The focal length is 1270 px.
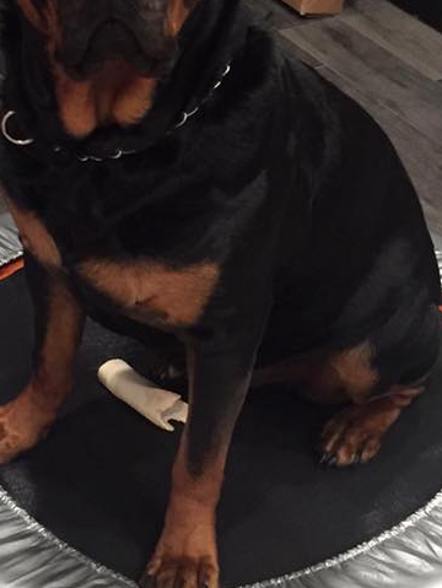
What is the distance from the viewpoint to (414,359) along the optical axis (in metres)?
1.68

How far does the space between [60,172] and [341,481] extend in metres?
0.58

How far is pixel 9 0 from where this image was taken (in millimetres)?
1365

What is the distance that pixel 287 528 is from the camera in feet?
5.23

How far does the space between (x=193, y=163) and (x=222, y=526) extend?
487mm

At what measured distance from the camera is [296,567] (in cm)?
153

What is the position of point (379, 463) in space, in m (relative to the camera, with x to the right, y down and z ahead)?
(0.21, 0.22, 1.69)

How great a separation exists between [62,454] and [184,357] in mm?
221

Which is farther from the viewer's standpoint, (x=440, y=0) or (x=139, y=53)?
(x=440, y=0)

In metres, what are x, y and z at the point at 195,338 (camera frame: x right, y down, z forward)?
(-0.03, 0.05, 1.40)

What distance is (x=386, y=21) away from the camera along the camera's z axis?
323 cm

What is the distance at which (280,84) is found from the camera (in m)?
1.43

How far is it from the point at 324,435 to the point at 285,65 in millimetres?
517

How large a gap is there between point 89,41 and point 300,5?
2.01 m

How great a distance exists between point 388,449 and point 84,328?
467 mm

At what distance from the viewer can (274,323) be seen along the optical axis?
161 centimetres

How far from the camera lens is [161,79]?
1337mm

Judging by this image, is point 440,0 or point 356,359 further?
point 440,0

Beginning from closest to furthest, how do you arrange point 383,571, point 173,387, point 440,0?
point 383,571 < point 173,387 < point 440,0

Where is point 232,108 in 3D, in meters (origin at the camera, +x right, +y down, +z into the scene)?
(0.01, -0.20, 1.38)

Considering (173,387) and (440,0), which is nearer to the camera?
(173,387)

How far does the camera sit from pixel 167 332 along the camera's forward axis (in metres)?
1.46

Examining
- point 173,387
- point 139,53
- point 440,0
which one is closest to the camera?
point 139,53
